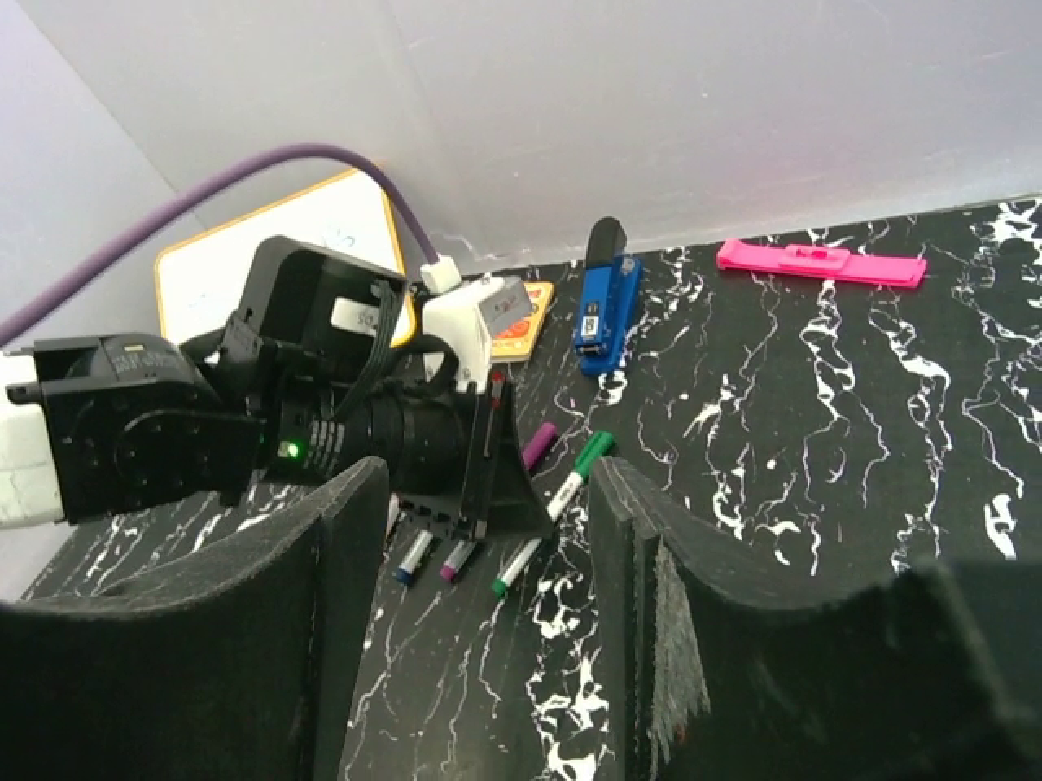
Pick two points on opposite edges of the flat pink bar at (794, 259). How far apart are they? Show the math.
True size ≈ 15.7 cm
Edge pixels: (719, 251), (923, 274)
Apparent size = √((923 - 719)² + (274 - 251)²) = 205 px
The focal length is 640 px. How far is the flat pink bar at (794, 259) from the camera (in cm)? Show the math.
Depth = focal length · true size / apparent size = 640 · 15.7 / 205 = 49.0 cm
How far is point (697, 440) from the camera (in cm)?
44.9
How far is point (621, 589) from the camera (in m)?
0.11
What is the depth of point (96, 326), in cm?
72.6
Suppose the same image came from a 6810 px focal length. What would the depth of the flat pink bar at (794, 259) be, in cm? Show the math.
Depth = focal length · true size / apparent size = 6810 · 15.7 / 205 = 521.5 cm
